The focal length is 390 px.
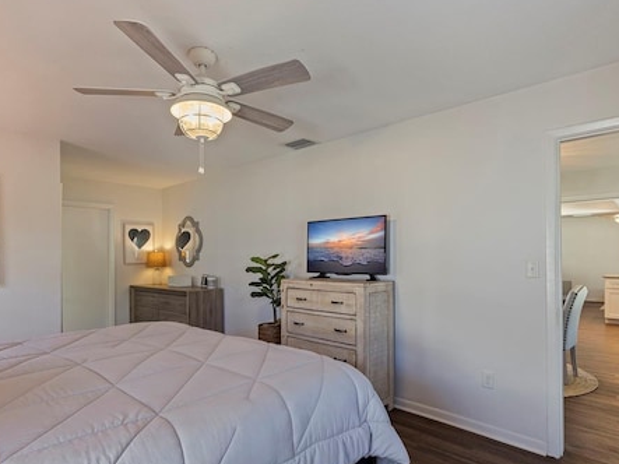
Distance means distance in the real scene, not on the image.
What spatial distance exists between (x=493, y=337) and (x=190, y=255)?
156 inches

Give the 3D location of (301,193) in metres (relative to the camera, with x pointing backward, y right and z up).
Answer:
(-4.09, -0.09, 0.39)

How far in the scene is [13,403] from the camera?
1.18 m

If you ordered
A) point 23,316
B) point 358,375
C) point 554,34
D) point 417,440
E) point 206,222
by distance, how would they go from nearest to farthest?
point 358,375, point 554,34, point 417,440, point 23,316, point 206,222

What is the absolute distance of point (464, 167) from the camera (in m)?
2.99

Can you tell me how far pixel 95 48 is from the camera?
6.89 ft

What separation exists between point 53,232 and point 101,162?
1.23 meters

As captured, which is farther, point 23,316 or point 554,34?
point 23,316

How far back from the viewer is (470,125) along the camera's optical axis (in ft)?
9.76

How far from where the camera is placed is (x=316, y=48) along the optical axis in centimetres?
217

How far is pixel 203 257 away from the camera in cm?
519

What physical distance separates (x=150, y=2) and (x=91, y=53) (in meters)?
0.61

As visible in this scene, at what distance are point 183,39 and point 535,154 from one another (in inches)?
89.6

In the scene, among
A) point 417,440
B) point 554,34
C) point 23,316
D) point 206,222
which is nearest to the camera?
point 554,34

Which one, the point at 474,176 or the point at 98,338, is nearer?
the point at 98,338

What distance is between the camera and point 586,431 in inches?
110

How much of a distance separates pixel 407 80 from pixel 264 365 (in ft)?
6.51

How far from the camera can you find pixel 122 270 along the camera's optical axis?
5529mm

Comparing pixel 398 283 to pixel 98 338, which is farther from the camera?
pixel 398 283

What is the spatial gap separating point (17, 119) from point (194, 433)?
316 centimetres

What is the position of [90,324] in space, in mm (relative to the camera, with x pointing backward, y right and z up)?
(-5236, -3060, -1303)

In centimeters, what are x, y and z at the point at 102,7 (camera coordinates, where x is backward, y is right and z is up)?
(-180, -94, 101)

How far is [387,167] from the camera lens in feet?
11.2
